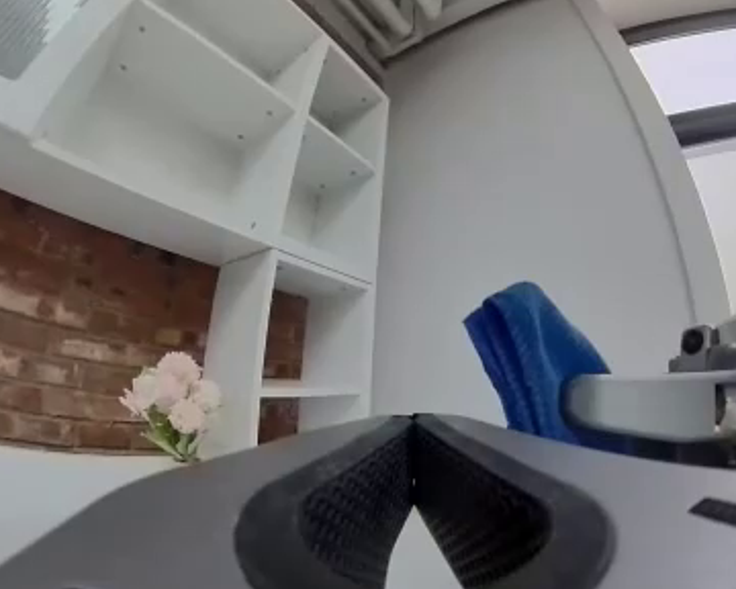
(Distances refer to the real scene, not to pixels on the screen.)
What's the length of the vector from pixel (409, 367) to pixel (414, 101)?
121.3 cm

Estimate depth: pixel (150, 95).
55.3 cm

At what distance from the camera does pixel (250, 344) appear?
53.8 cm

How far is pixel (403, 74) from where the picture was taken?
140.5 cm

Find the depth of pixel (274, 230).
56.3 cm

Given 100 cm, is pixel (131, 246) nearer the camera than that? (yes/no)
Yes

